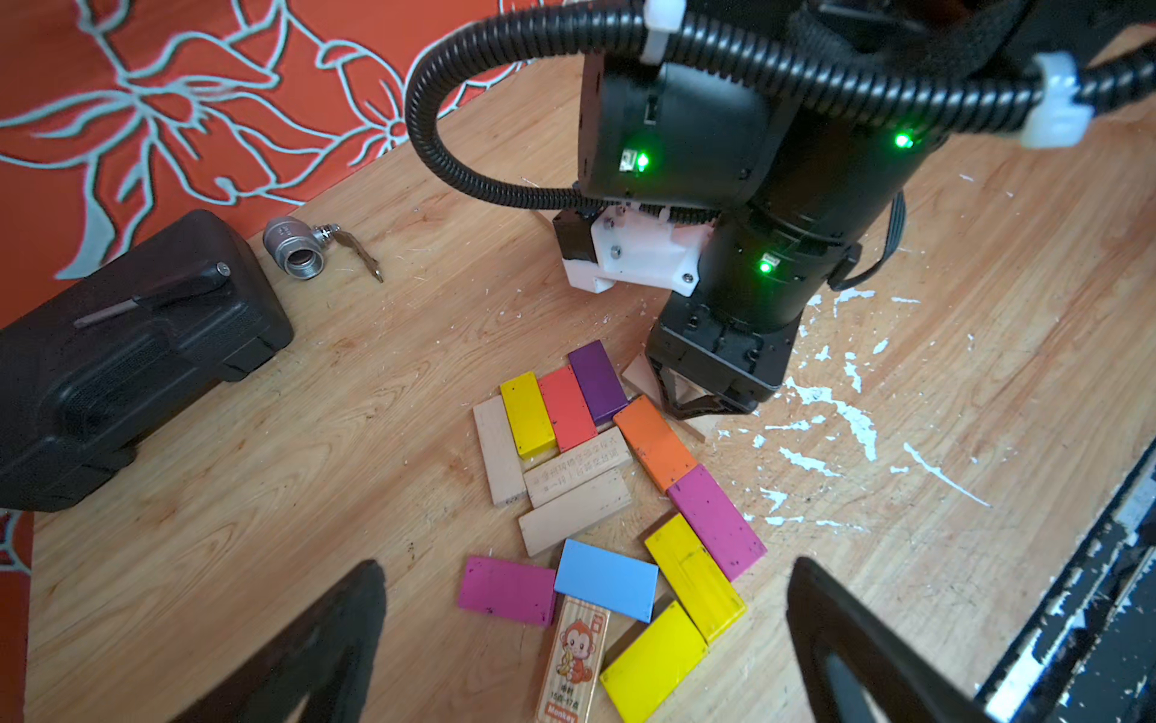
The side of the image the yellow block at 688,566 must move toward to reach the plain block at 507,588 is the left.
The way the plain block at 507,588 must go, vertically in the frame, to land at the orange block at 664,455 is up.
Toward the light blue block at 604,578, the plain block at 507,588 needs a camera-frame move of 61 millimeters right, 10 millimeters up and 8 millimeters back.
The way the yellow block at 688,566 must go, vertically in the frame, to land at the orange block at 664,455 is up.
